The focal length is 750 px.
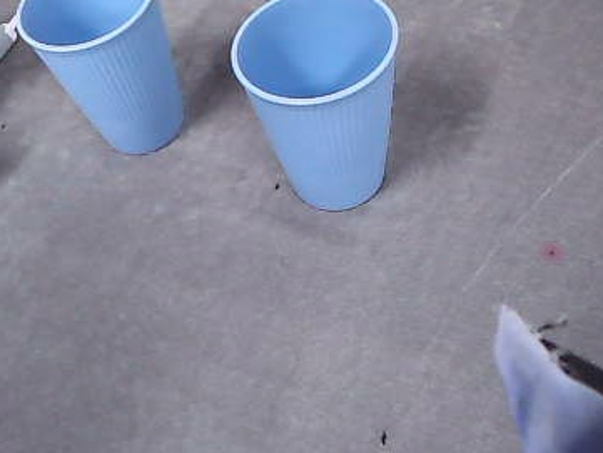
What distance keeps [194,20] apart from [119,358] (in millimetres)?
266

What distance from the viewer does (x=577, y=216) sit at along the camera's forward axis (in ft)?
1.344

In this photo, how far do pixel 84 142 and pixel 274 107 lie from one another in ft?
0.649

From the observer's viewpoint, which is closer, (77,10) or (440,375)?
(440,375)

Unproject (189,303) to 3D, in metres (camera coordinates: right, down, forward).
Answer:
(-0.062, 0.043, 0.418)

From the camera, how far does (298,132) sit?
367 millimetres

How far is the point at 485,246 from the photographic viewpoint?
409 millimetres

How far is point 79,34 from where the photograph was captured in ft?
1.481

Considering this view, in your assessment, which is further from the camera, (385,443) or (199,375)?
(199,375)

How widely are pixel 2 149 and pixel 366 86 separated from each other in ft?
0.943

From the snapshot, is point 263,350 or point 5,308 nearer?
point 263,350

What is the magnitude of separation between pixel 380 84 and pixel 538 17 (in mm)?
193

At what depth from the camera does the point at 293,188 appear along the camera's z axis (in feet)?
1.450

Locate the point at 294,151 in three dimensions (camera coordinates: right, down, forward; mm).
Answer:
(-3, -38, 383)

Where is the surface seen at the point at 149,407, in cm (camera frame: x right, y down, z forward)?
(-7.8, 9.3, 38.8)

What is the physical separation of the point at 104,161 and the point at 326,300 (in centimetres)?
18.3

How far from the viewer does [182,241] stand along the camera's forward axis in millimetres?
441

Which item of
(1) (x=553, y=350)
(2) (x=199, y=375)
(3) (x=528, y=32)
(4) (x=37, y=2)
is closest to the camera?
(1) (x=553, y=350)

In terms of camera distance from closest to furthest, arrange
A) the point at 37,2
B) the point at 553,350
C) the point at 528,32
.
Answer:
1. the point at 553,350
2. the point at 37,2
3. the point at 528,32

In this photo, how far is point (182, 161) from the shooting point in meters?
0.475

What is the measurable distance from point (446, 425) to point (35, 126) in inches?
13.32

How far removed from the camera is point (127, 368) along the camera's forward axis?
402 millimetres

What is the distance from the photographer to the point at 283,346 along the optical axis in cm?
39.5
